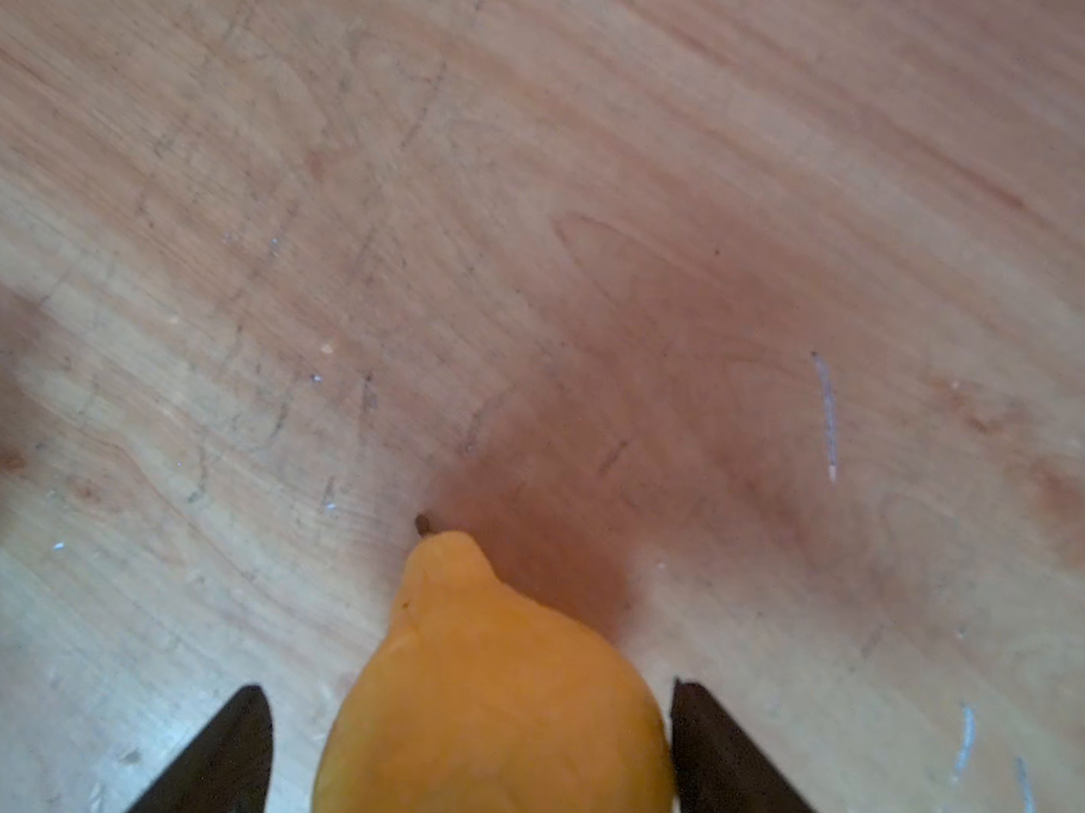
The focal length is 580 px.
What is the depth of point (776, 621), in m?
0.120
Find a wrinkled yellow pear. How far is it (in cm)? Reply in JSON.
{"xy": [494, 781], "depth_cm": 7.1}
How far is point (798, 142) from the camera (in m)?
0.124
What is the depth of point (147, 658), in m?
0.132
